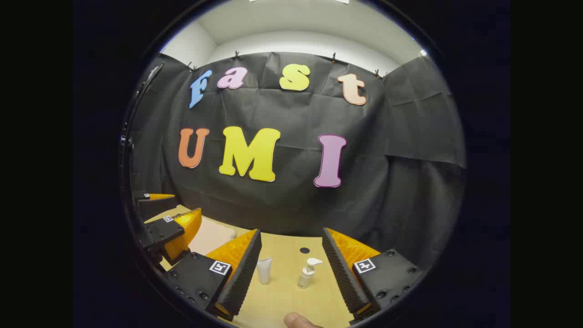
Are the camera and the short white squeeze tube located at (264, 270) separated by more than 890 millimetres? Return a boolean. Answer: False
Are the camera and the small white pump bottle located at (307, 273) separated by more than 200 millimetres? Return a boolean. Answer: True
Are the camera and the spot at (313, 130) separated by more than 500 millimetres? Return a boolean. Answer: True
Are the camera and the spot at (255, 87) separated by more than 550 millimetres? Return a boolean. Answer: True
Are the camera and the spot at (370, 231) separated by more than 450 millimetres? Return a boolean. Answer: True
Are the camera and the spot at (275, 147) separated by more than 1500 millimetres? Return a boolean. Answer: False
